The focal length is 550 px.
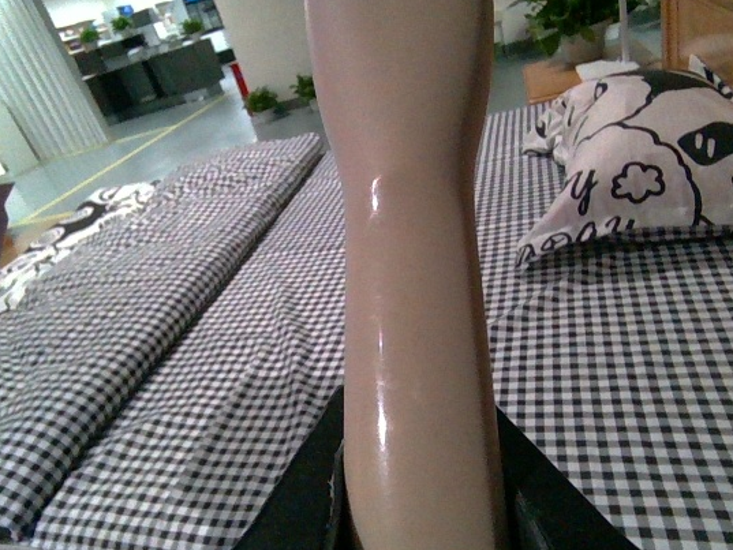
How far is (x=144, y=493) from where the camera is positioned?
69.7 cm

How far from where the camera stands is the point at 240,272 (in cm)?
121.5

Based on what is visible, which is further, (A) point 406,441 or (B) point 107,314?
(B) point 107,314

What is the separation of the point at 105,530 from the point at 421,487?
2.437 feet

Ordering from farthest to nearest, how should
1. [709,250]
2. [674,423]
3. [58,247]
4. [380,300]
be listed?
1. [58,247]
2. [709,250]
3. [674,423]
4. [380,300]

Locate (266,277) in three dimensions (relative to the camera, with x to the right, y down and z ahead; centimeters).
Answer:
(-21.1, 0.6, 115.0)

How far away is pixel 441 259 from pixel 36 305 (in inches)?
51.97

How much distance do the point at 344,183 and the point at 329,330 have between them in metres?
0.812

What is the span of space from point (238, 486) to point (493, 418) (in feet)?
2.150

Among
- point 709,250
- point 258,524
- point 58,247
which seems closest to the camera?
point 258,524

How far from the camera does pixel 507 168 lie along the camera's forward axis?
122.9 centimetres

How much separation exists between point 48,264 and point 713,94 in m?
1.634

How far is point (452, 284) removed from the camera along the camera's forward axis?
3.36 inches

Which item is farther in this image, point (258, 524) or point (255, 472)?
point (255, 472)

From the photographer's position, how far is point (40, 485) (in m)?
0.726

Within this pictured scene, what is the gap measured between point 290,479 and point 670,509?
21.45 inches

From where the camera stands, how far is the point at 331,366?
822 mm

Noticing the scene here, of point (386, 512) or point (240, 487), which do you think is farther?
point (240, 487)

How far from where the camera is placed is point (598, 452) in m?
0.567

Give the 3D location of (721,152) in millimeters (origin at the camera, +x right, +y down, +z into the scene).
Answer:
(492, -171, 755)

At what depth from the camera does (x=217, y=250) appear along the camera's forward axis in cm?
120.2

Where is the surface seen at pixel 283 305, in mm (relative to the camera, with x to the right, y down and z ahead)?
(-158, 57, 1029)

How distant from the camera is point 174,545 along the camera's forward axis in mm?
619
